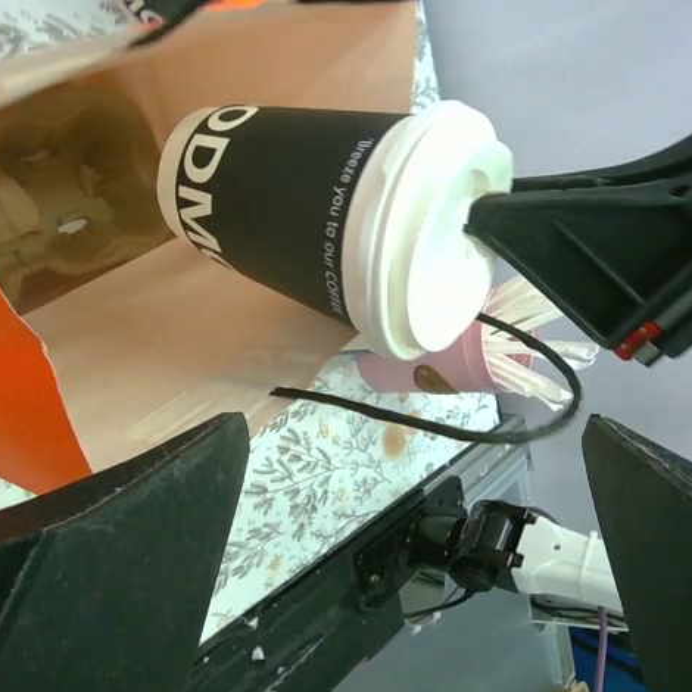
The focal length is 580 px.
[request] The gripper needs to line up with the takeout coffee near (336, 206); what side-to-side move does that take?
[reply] 25 millimeters to the left to line up with the takeout coffee near (336, 206).
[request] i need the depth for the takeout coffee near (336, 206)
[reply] It's 178 millimeters away.
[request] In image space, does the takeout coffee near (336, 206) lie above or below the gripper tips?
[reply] The takeout coffee near (336, 206) appears above the gripper tips in the 2D image.
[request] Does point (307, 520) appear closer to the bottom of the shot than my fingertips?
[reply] Yes.
